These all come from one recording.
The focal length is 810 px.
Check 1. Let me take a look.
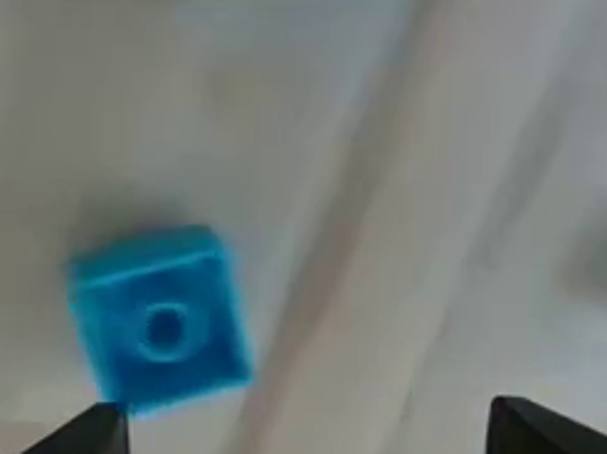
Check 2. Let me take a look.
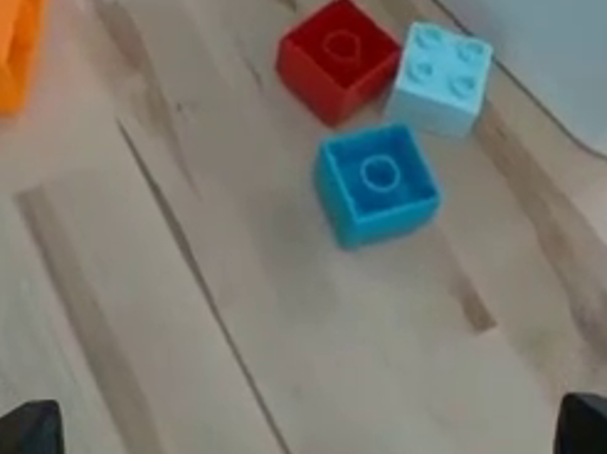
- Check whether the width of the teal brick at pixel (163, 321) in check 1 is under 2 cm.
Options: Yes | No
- No
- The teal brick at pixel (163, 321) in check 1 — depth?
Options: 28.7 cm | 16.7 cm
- 16.7 cm
